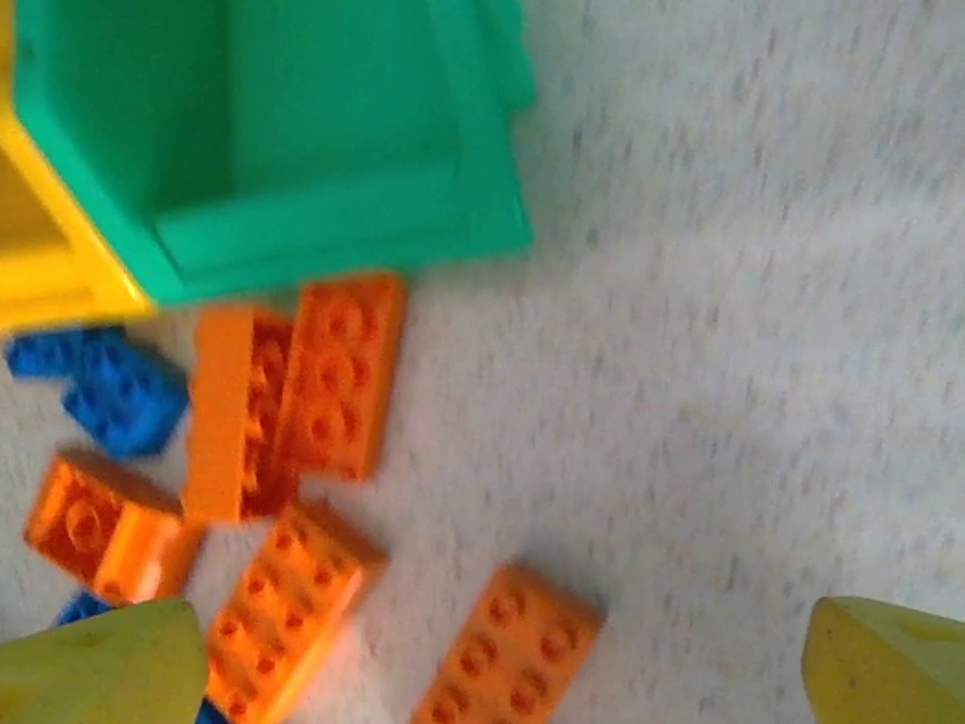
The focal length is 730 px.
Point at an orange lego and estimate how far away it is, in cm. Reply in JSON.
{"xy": [500, 684], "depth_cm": 19.1}
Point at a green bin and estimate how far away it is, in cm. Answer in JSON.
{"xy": [266, 84], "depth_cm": 25.0}
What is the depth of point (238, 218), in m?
0.199
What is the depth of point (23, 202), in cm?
27.8
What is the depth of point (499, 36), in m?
0.176
